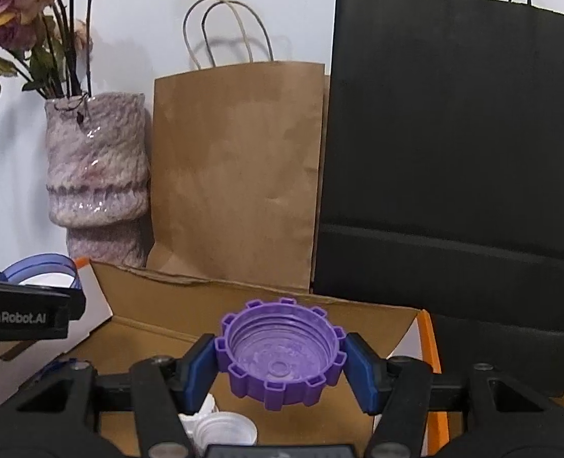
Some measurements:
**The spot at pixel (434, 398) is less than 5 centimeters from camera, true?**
No

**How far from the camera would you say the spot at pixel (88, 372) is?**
8 centimeters from the camera.

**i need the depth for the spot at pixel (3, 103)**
Somewhere near 56 centimeters.

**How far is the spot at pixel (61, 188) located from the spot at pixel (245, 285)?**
24 centimeters or so.

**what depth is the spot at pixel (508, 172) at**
Depth: 24 centimeters.

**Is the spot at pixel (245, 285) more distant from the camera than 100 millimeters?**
Yes

